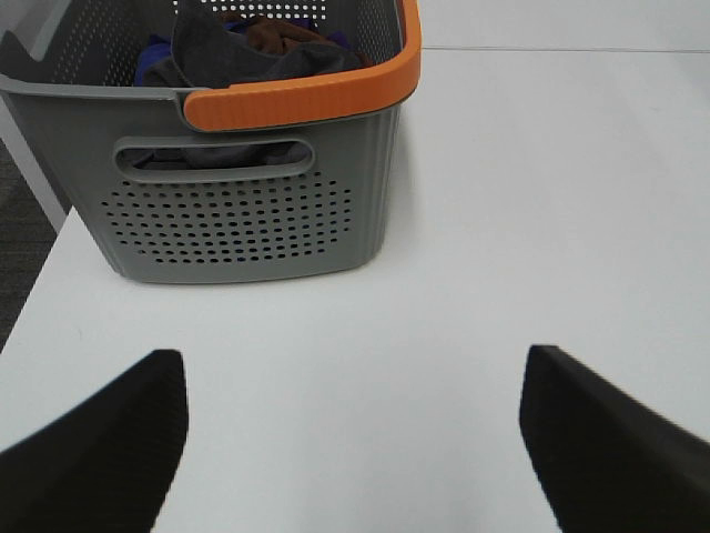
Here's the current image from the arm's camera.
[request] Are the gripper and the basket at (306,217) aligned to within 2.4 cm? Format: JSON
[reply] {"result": false}
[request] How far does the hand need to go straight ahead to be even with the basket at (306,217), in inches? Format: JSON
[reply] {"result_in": 10.8}
